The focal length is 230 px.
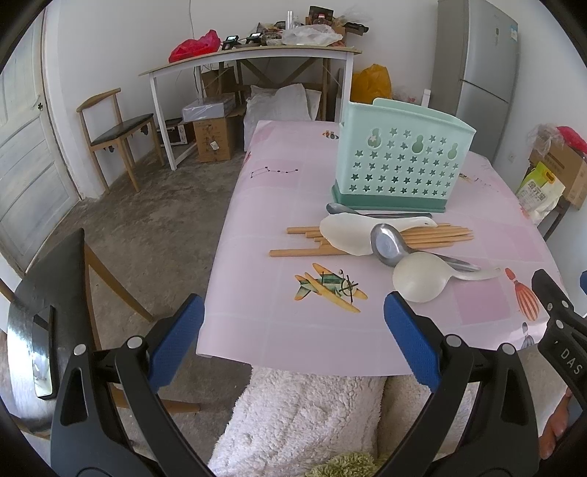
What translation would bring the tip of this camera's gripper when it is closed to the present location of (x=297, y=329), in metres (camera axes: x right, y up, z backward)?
(0.003, -0.050, -0.055)

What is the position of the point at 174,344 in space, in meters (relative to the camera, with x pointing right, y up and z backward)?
(-0.048, -0.044, -0.072)

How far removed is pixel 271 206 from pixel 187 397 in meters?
0.627

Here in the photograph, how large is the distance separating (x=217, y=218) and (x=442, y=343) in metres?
1.055

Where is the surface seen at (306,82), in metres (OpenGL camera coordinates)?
(0.104, 1.319, -1.647)

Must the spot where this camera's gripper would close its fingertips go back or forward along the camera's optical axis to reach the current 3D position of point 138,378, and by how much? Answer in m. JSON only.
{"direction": "back", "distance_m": 0.086}

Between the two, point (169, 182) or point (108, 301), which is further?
point (169, 182)

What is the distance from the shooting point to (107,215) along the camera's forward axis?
3.428 ft

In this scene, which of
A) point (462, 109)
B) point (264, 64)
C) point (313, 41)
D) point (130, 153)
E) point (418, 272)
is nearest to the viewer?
point (418, 272)

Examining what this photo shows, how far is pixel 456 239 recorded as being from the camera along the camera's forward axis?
0.858 ft

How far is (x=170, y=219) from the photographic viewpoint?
40.12 inches

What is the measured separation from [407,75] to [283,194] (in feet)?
7.322

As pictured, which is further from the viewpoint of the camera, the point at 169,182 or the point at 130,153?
the point at 130,153

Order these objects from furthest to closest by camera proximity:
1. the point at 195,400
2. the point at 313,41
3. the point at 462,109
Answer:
1. the point at 462,109
2. the point at 313,41
3. the point at 195,400

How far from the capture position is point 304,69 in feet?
5.001

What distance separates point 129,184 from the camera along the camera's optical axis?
1.280m

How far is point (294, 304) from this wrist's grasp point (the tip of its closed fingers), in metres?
0.079

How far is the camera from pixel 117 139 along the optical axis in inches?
36.42

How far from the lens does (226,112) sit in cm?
122.3

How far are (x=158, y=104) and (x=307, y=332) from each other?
4.941 feet

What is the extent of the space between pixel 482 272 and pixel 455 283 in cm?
6.0

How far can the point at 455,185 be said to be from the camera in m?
0.370

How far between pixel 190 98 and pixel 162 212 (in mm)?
1537

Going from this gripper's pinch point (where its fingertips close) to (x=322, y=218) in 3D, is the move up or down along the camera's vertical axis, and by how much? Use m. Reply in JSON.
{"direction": "up", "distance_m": 0.055}

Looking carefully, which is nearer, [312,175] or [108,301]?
[312,175]

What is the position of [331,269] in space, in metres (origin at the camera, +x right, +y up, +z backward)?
(0.039, -0.038, -0.233)

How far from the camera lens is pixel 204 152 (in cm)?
138.2
